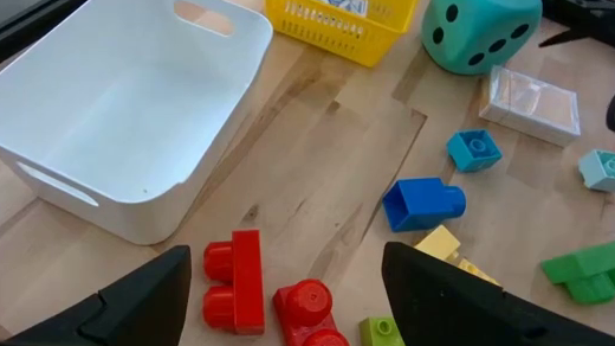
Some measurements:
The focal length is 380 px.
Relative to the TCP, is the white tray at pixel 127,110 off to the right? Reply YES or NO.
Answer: NO
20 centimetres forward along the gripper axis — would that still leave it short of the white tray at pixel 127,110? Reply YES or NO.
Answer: YES
